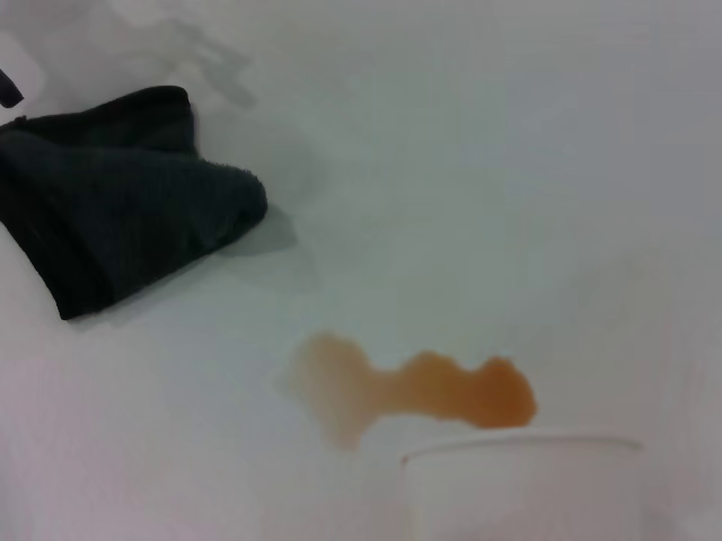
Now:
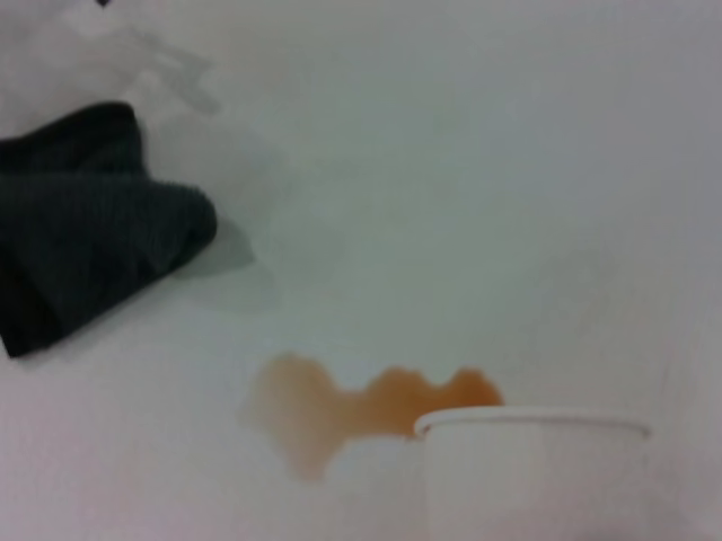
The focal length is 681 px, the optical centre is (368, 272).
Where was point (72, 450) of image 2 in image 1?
[119, 410]
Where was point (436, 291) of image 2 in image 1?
[469, 282]
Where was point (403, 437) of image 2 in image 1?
[433, 417]
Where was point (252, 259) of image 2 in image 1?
[294, 243]
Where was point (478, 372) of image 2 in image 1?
[508, 362]
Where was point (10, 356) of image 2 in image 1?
[62, 319]
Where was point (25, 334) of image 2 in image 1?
[77, 298]
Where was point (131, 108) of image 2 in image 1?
[186, 93]
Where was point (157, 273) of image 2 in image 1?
[206, 249]
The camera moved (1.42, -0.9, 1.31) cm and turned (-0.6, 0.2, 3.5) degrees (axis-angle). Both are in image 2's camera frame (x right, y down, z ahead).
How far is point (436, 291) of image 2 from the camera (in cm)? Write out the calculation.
In image 1: (469, 282)
Lens distortion: small
Without the rotation = (469, 282) rotated by (0.6, -0.2, -3.5) degrees = (467, 269)
Shift in x = 467 - 436 = 31 px
Pixels from centre = 467 - 368 = 99 px
Depth = (focal length * move right - pixels from centre * move ahead) / shift = (681 * 1.42 - 99 * 1.31) / 31 = (967.02 - 129.69) / 31 = 837.33 / 31 = 27.0 cm
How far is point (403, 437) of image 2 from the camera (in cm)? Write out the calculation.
In image 1: (433, 417)
Lens distortion: small
Without the rotation = (433, 417) rotated by (0.6, -0.2, -3.5) degrees = (439, 405)
Shift in x = 439 - 403 = 36 px
Pixels from centre = 439 - 368 = 71 px
Depth = (focal length * move right - pixels from centre * move ahead) / shift = (681 * 1.42 - 71 * 1.31) / 36 = (967.02 - 93.01) / 36 = 874.01 / 36 = 24.3 cm
